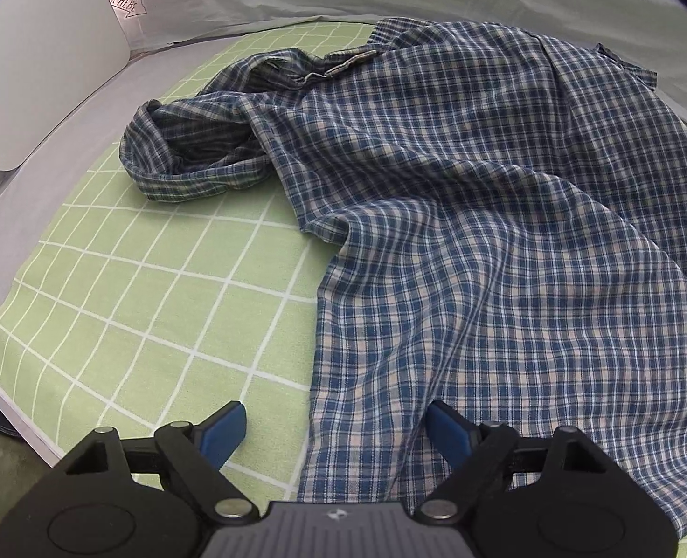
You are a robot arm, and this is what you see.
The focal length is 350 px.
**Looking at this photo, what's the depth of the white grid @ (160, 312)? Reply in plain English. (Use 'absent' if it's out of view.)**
The depth is 7.5 inches.

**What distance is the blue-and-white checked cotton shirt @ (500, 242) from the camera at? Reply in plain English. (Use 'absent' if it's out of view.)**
Around 7.3 inches.

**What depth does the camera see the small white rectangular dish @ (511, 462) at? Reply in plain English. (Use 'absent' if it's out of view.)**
absent

